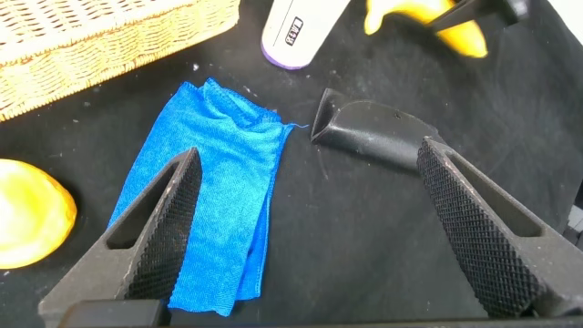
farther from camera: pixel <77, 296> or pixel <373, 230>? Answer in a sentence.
Pixel <373, 230>, it's more distant.

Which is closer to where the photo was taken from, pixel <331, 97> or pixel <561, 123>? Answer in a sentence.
Pixel <331, 97> is closer.

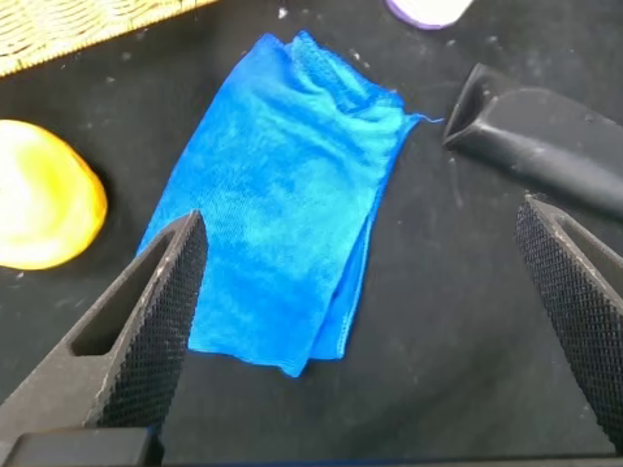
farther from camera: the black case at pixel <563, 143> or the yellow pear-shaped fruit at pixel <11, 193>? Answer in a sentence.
The black case, it's more distant.

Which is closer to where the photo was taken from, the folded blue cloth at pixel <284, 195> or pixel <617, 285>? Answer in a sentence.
Pixel <617, 285> is closer.

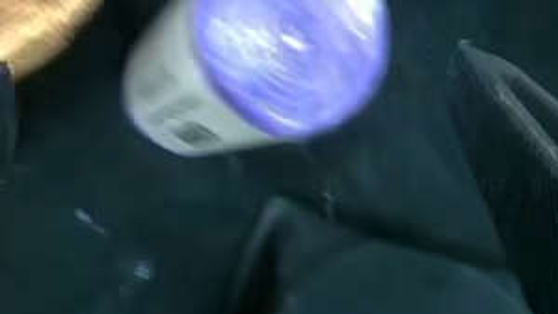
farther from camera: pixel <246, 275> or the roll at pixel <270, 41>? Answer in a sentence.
Pixel <246, 275>, it's more distant.

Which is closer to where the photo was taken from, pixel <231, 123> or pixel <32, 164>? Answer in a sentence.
Pixel <231, 123> is closer.

